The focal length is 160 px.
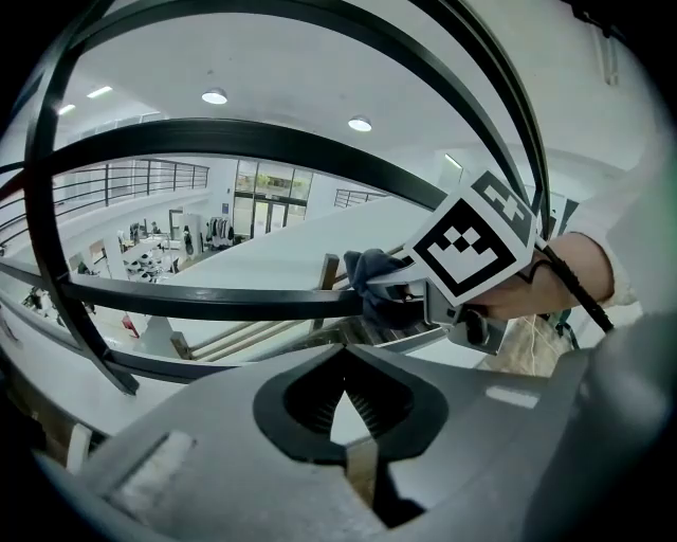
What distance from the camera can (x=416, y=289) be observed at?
156 millimetres

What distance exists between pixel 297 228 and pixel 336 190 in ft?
21.68

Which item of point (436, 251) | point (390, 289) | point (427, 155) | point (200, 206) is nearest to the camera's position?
point (436, 251)

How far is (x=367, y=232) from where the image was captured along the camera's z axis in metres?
1.86

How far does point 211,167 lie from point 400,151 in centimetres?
699.4

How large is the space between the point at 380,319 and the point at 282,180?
7817mm

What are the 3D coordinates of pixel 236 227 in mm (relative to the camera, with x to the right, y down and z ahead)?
(-4842, -1793, 6485)

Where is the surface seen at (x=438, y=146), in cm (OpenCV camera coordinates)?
(190.8, -235.5, 242.2)

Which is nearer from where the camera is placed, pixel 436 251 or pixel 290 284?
pixel 436 251

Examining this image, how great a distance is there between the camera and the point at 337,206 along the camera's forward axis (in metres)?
7.18

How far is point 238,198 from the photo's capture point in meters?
6.00

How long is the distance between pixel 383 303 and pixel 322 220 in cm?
153.4

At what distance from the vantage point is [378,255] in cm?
21.5

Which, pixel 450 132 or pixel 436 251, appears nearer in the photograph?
pixel 436 251

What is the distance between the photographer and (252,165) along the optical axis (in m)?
5.64

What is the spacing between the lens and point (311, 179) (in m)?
6.76

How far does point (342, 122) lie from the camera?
13.214ft

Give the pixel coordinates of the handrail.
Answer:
[202,304]
